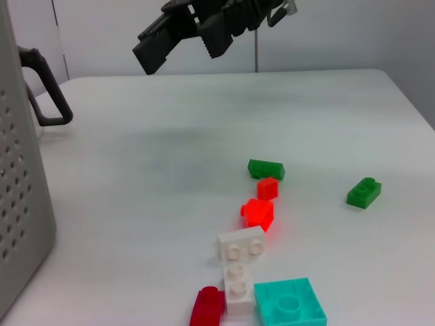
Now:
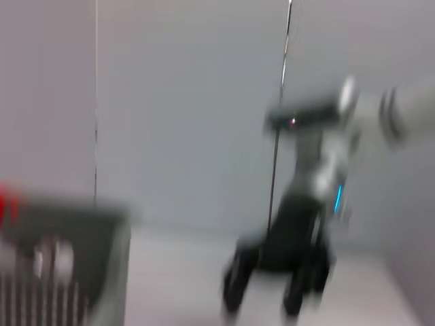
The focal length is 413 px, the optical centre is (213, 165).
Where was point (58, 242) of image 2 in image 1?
out of view
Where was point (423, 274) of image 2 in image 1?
[432, 78]
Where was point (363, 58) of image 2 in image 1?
out of view
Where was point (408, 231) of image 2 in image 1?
[416, 30]
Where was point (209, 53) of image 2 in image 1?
out of view
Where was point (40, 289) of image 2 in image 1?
out of view
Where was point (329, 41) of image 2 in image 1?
out of view
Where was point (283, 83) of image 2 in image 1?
out of view
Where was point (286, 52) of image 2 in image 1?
out of view
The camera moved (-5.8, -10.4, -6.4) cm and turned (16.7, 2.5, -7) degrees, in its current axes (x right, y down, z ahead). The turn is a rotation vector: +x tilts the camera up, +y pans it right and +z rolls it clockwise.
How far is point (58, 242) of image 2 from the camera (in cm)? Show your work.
In image 1: out of view, so can't triangulate
Depth by eye ≈ 35.7 cm
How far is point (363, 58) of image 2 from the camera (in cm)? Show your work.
In image 1: out of view, so can't triangulate
Depth by eye ≈ 79.8 cm
